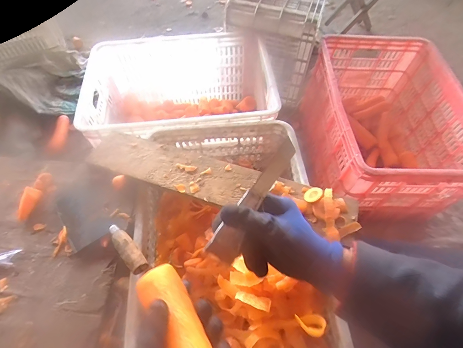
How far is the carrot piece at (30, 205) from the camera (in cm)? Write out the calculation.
Edge pixels: (35, 188), (20, 221)
Physical size ≈ 7.0 cm
Size in the image = √((35 − 20)² + (221 − 188)²) = 36 px
Focal length ≈ 280 px
Distance from the camera = focal length × physical size ÷ size in the image = 280 × 7.0 ÷ 36 = 54.4 cm
